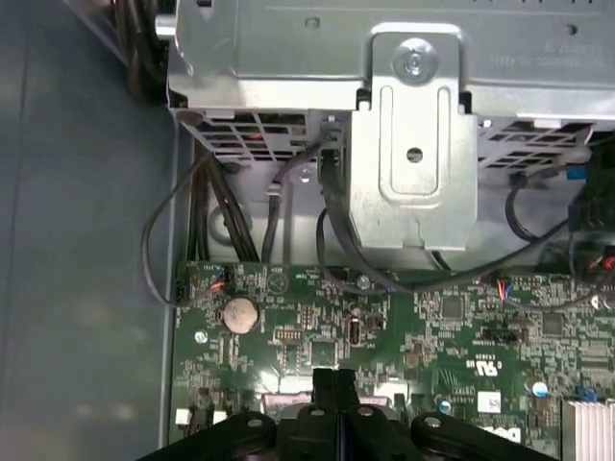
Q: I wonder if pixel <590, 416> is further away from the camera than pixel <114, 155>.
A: yep
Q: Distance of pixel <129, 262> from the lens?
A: approx. 17.3 centimetres
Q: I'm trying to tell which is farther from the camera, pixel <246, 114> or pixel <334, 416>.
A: pixel <246, 114>
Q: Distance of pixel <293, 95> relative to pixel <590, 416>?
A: approx. 23.1 centimetres
